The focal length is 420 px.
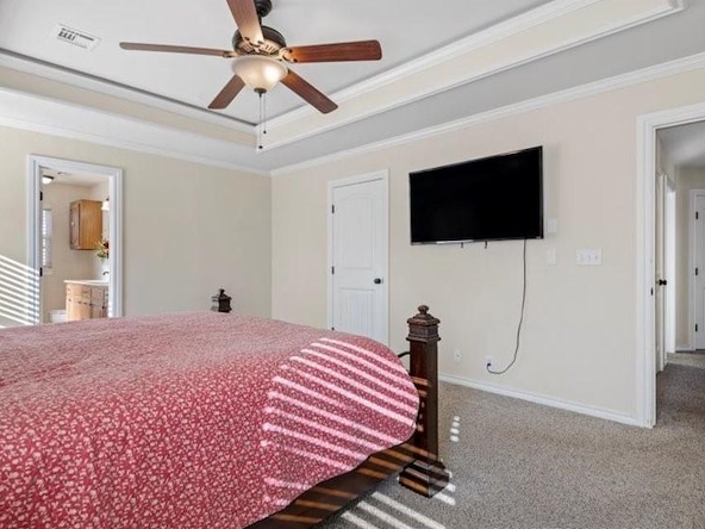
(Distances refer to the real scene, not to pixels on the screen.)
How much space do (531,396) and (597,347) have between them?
62 cm

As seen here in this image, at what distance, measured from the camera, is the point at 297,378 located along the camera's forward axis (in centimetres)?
149

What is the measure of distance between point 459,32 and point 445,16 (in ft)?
0.72

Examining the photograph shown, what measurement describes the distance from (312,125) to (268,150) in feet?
2.53

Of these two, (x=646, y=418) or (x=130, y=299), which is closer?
(x=646, y=418)

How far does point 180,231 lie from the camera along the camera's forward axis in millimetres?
4584

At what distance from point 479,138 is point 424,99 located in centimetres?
70

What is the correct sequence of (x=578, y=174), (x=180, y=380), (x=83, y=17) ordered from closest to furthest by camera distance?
(x=180, y=380), (x=83, y=17), (x=578, y=174)

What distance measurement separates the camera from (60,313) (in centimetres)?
597

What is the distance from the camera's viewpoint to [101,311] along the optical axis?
4742mm

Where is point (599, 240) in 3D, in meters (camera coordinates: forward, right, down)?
(2.96, 1.73, -0.17)

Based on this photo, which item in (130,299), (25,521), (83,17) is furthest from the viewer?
(130,299)

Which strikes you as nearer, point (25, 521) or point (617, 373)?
point (25, 521)

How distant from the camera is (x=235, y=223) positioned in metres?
5.09

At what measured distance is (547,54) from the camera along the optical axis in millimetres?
2504

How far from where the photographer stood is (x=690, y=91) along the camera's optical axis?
2.62m

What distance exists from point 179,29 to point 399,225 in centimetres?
246

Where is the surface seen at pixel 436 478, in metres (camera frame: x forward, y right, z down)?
(1.97, 0.39, 1.00)

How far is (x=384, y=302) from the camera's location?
14.2 feet

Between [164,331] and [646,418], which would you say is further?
[646,418]

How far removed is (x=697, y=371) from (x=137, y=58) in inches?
222

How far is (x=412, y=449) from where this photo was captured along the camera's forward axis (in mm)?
1975

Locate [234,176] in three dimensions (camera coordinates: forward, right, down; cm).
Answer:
(509, -145, -107)
